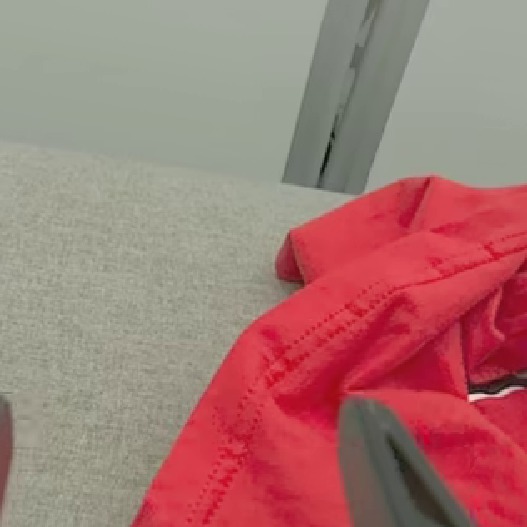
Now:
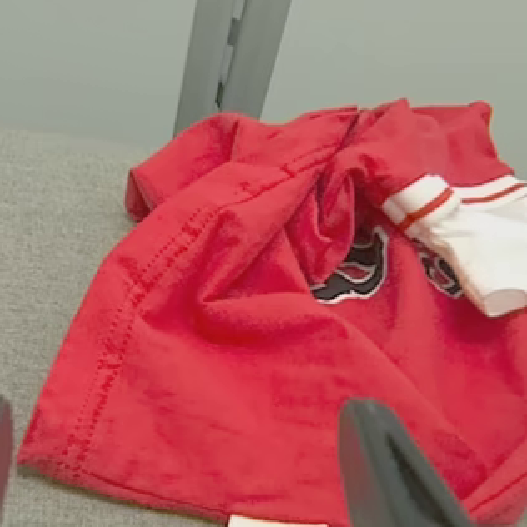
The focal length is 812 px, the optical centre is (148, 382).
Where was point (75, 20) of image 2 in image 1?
[195, 45]
